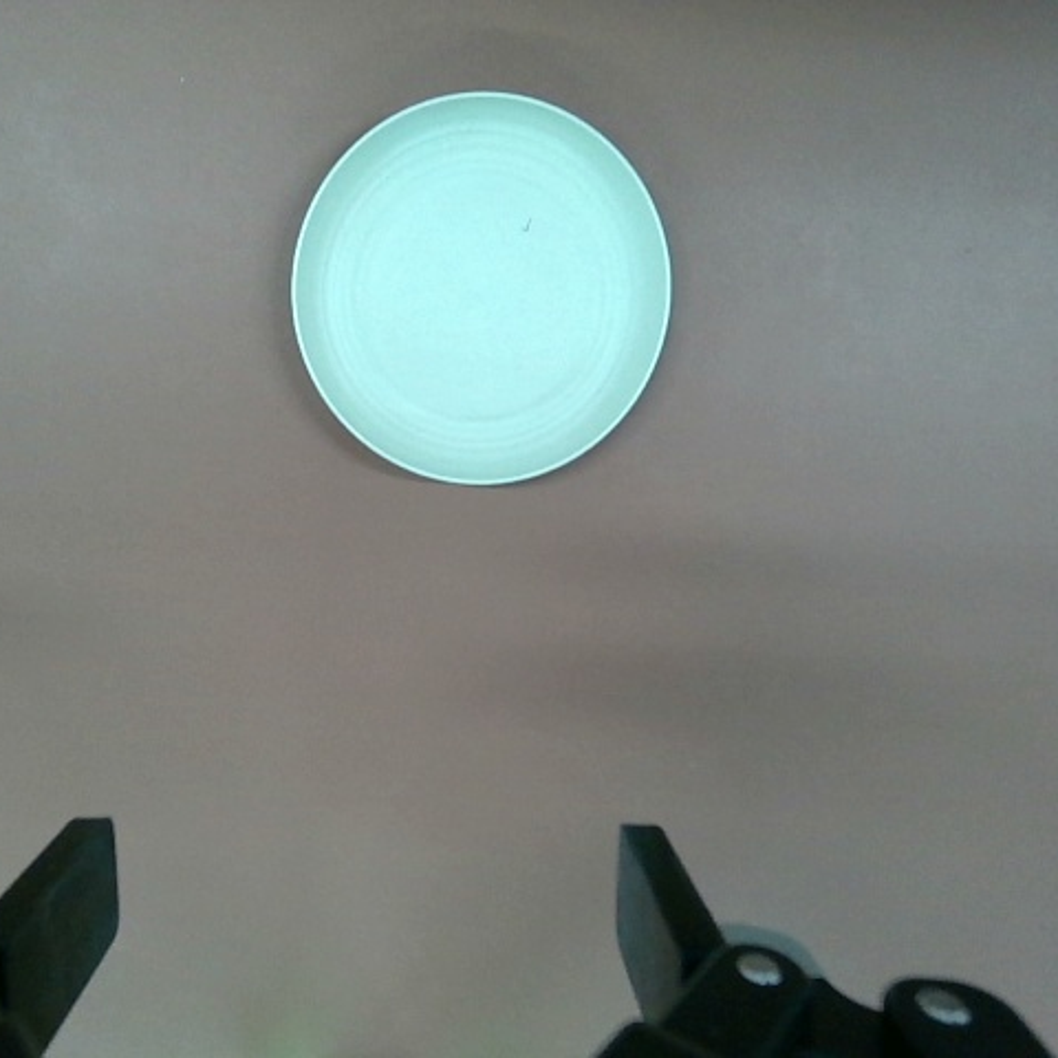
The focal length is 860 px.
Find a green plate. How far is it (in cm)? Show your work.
Pixel: (481, 285)
Opposite edges: (481, 93), (481, 486)
Span in the image = 486 − 93 = 393 px
Real span ≈ 22.9 cm
Distance from the camera = focal length × real span ÷ span in the image = 860 × 22.9 ÷ 393 = 50.1 cm
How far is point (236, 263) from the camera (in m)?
0.522
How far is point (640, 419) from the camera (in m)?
0.550
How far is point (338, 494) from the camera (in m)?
0.556
